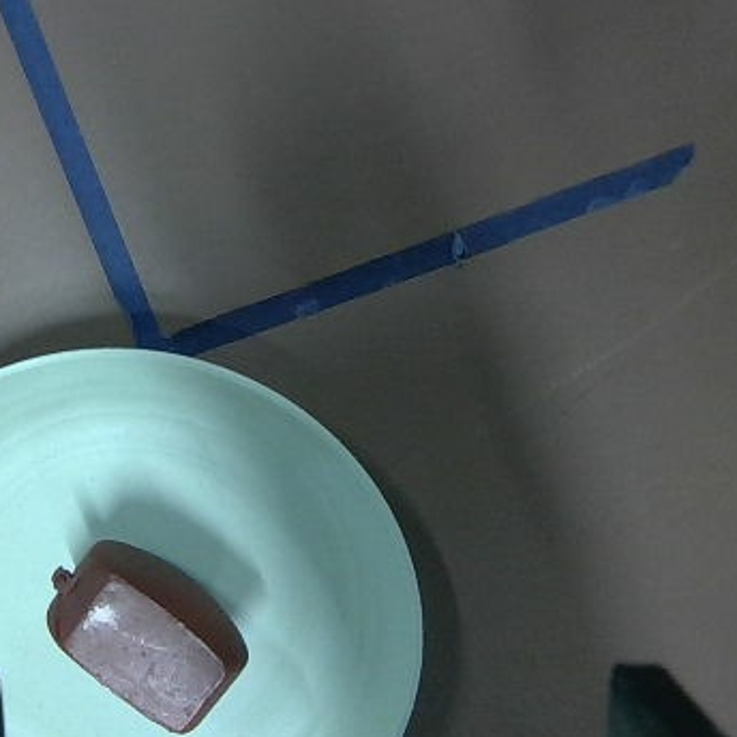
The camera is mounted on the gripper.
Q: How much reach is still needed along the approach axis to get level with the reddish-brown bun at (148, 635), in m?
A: It's 0.141 m.
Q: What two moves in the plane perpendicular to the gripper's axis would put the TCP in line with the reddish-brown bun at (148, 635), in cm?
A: Move 3.6 cm to the left and 4.9 cm down.
